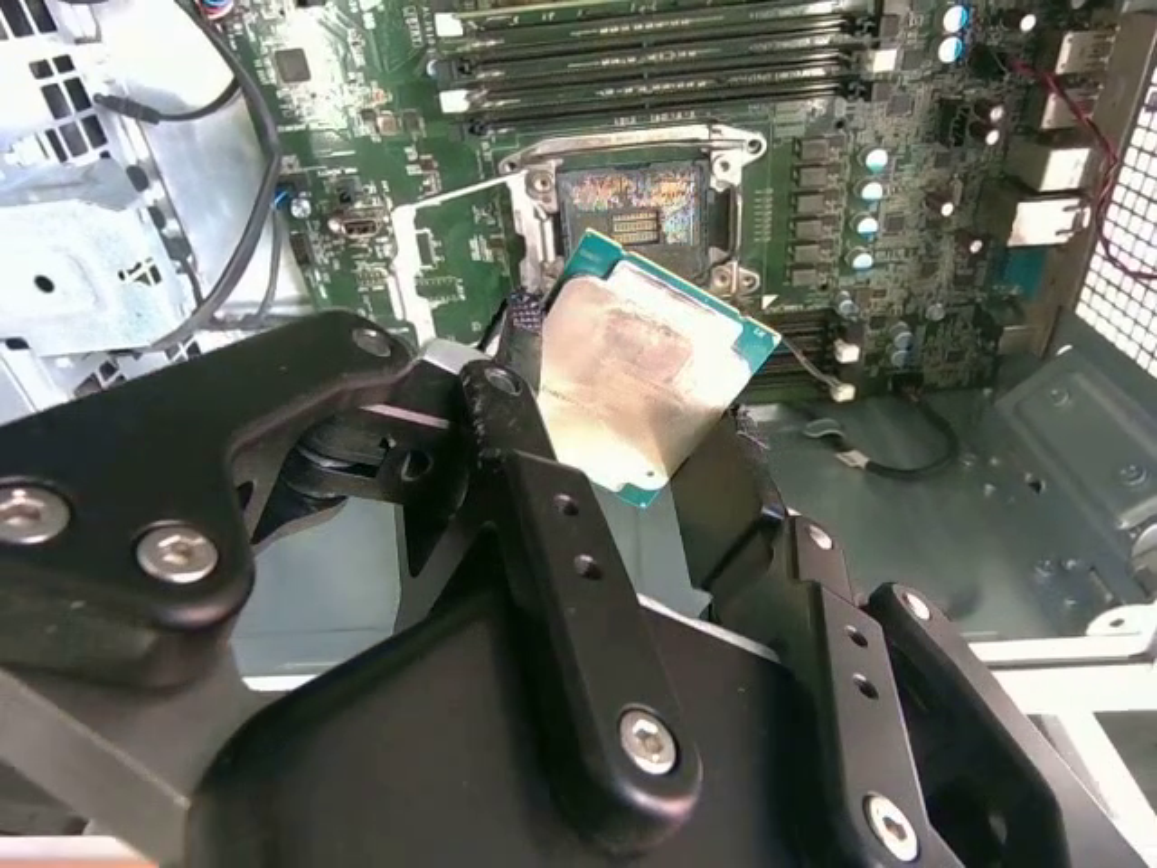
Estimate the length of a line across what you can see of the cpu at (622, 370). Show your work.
Physical size ≈ 4.1 cm
Edges: (541, 325), (714, 422)
Size in the image = √((714 - 541)² + (422 - 325)²) = 198 px
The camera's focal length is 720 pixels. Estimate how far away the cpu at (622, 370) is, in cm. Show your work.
Distance from the camera = focal length · physical size / size in the image = 720 · 4.1 / 198 = 14.9 cm
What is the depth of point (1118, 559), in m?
0.216
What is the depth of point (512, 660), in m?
0.072
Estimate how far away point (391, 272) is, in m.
0.306
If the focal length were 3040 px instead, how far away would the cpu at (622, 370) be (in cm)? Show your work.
Distance from the camera = focal length · physical size / size in the image = 3040 · 4.1 / 198 = 62.9 cm
